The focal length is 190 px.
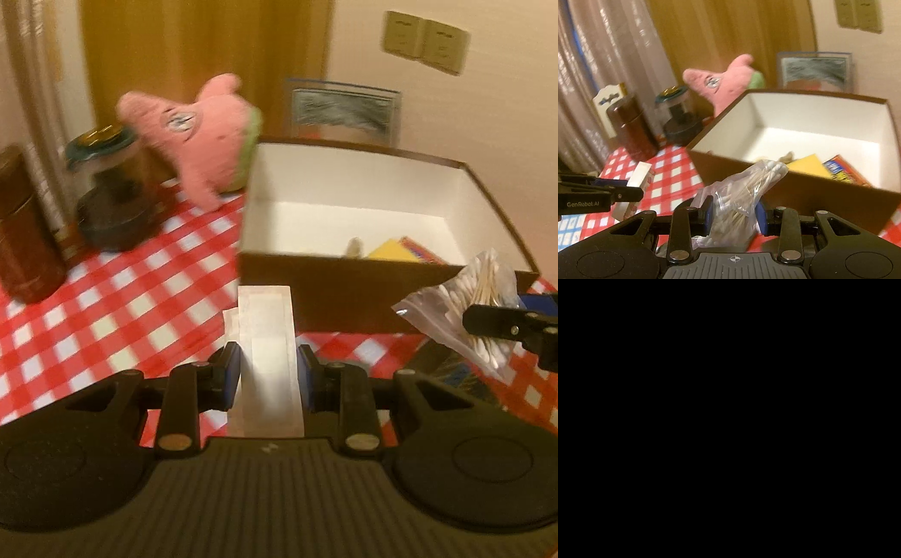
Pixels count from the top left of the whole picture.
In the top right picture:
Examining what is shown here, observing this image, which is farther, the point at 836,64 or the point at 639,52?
the point at 639,52

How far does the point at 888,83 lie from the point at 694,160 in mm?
467

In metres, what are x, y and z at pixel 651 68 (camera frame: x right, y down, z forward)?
(-0.593, -0.546, 1.296)

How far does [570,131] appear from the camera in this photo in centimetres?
133.4

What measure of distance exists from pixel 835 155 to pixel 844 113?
9.5 centimetres

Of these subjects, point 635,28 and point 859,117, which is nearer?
point 859,117

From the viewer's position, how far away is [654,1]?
1.380 ft

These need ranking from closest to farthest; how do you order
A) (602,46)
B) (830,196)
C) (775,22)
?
(830,196), (775,22), (602,46)

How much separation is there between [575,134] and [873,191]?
2021mm

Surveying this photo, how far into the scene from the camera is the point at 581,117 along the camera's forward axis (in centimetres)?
131.4

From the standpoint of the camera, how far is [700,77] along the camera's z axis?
53.5 centimetres

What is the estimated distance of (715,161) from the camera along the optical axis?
0.29 m

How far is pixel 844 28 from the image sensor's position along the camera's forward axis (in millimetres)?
396

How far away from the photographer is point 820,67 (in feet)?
1.48

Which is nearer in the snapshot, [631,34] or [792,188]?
[792,188]

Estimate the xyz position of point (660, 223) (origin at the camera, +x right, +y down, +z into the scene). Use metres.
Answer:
(-0.033, 0.040, 0.080)

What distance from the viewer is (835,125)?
0.39 meters

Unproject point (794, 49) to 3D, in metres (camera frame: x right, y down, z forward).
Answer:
(0.221, -0.313, 0.574)

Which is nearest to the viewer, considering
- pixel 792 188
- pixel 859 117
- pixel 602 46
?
pixel 792 188

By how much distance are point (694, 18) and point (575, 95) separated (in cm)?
139.5

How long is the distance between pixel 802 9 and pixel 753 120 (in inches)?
16.85

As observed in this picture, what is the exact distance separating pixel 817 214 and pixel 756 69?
1.912 ft

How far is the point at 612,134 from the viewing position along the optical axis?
1.34m
